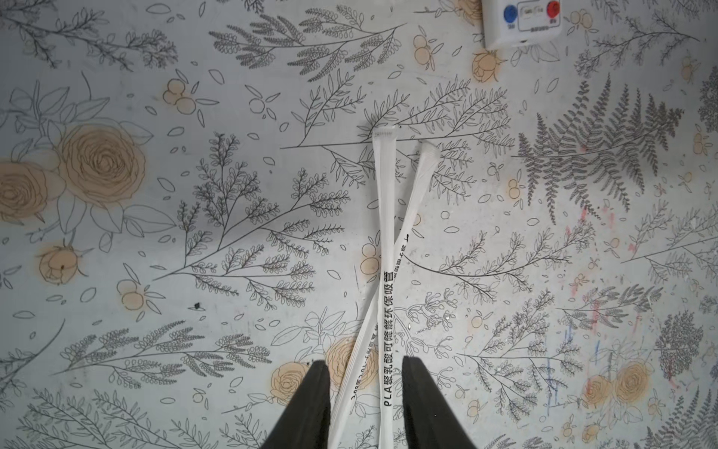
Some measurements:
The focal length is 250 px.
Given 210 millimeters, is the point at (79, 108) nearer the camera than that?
yes
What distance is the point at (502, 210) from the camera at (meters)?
0.184 meters
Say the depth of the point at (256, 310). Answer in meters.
0.158 meters
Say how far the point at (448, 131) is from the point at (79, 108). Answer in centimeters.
20.5 centimeters
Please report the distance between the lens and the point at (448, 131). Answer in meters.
0.169 meters
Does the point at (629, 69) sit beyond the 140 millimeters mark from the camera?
yes
